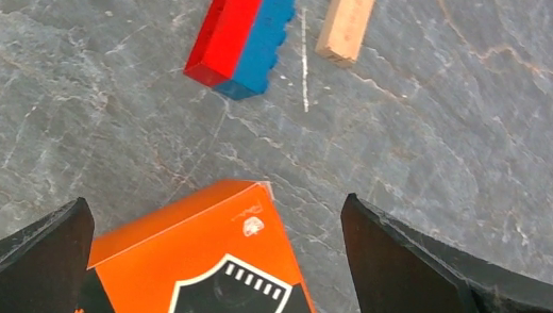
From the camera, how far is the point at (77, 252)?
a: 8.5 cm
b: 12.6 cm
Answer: b
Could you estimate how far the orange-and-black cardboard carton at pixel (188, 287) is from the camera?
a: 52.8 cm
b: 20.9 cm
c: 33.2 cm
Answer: b
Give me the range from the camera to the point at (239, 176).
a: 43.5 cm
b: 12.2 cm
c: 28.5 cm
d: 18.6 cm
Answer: c
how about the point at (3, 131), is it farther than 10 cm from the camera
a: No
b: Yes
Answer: b
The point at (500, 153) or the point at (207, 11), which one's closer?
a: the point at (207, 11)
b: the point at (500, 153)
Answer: a
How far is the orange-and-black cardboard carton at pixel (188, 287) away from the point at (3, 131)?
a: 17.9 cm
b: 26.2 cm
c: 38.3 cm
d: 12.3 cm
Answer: d
